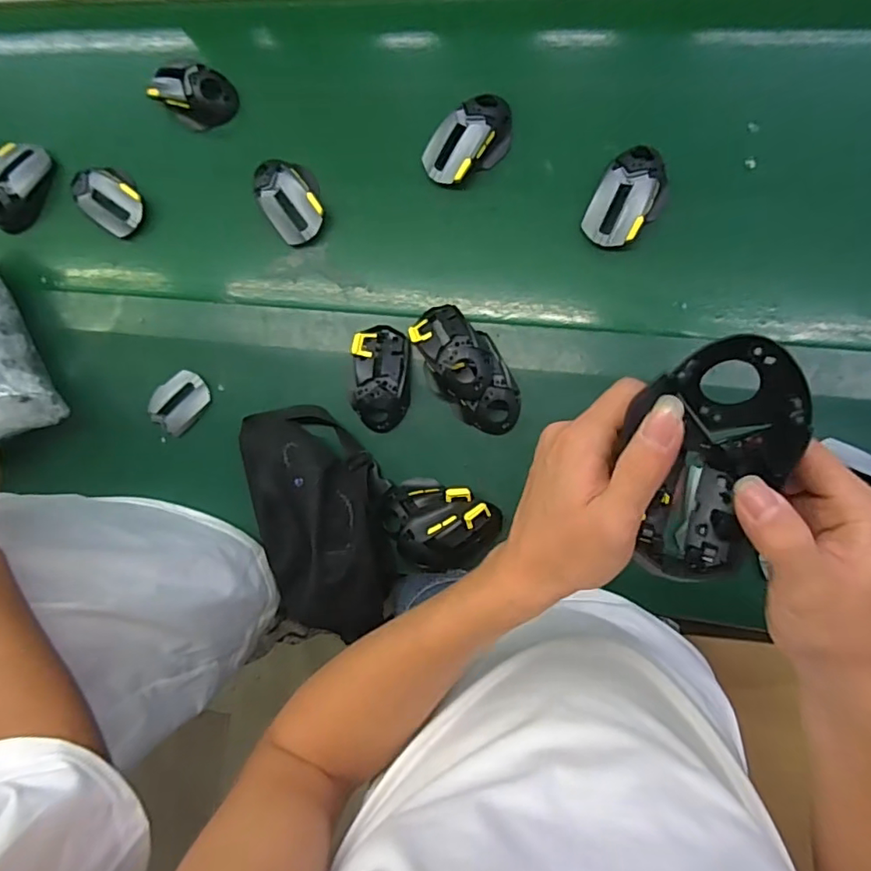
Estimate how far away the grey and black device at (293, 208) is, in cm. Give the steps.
Edge pixels: (262, 162), (315, 238)
Real size ≈ 11.2 cm
Size in the image = √((315 − 262)² + (238 − 162)²) = 93 px
Focal length ≈ 550 px
Depth = focal length × real size / size in the image = 550 × 11.2 / 93 = 66.2 cm
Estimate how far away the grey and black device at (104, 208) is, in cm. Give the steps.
Edge pixels: (76, 174), (140, 227)
Real size ≈ 10.7 cm
Size in the image = √((140 − 76)² + (227 − 174)²) = 83 px
Depth = focal length × real size / size in the image = 550 × 10.7 / 83 = 70.9 cm
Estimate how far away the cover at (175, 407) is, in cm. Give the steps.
Edge pixels: (200, 375), (156, 424)
Real size ≈ 8.1 cm
Size in the image = √((200 − 156)² + (424 − 375)²) = 66 px
Depth = focal length × real size / size in the image = 550 × 8.1 / 66 = 67.5 cm
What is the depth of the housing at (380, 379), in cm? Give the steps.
Edge pixels: (380, 325), (380, 433)
Real size ≈ 12.6 cm
Size in the image = 433 − 325 = 108 px
Depth = focal length × real size / size in the image = 550 × 12.6 / 108 = 64.2 cm
